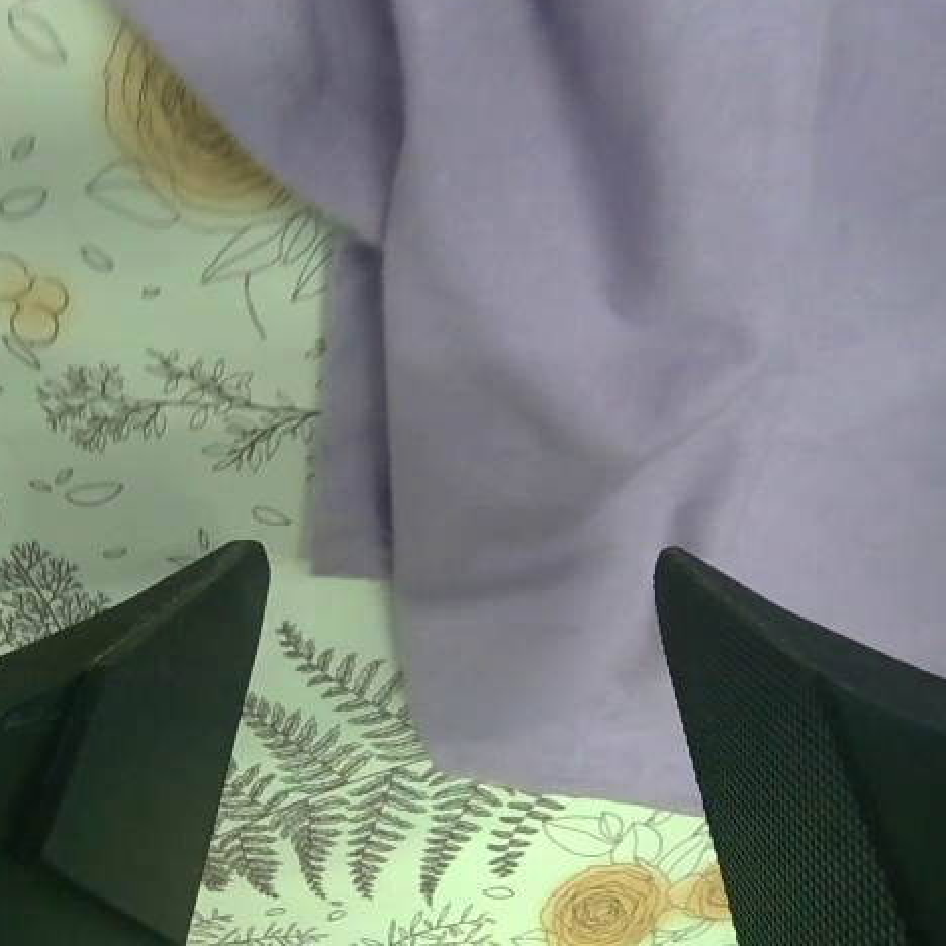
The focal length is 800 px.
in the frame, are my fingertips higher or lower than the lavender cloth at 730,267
The fingertips are lower in the frame.

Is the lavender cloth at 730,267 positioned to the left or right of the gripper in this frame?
Right, judging by the image.

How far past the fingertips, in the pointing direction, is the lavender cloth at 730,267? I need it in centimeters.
Approx. 2.8 centimeters.

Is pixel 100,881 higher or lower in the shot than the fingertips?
Pixel 100,881 is lower in the shot.

